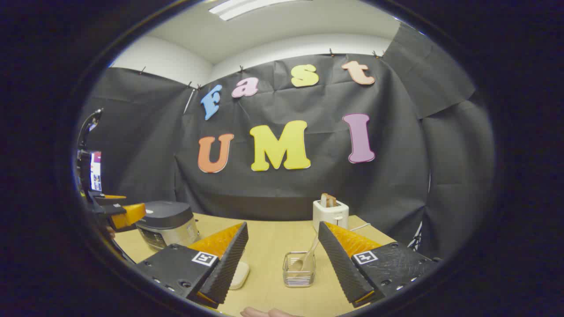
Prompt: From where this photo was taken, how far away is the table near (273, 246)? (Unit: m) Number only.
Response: 0.50

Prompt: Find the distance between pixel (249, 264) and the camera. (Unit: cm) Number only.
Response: 36

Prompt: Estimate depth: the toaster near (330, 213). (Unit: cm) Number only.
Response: 50

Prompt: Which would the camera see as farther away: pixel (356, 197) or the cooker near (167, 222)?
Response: pixel (356, 197)

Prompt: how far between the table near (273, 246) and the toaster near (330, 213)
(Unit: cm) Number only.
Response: 27

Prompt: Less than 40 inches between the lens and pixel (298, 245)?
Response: Yes

